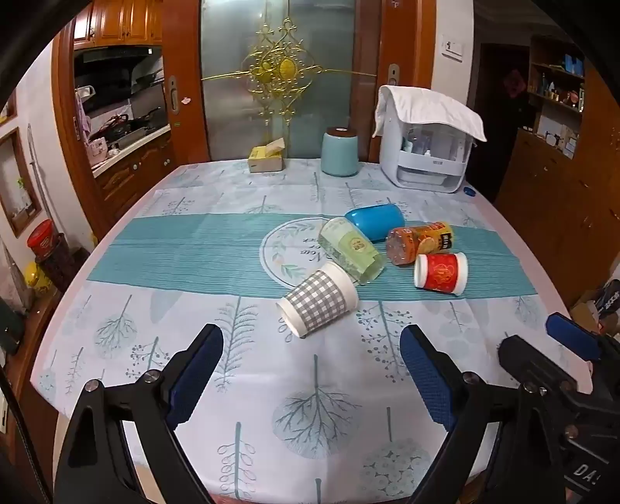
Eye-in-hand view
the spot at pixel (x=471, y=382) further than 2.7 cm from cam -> yes
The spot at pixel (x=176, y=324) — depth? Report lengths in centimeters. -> 30.0 cm
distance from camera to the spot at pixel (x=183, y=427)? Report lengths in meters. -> 0.198 m
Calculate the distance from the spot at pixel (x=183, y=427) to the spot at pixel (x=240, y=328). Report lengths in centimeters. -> 15.4 cm
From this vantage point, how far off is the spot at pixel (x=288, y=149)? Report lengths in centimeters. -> 79.9 cm
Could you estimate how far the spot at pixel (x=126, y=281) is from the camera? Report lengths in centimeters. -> 35.1 cm
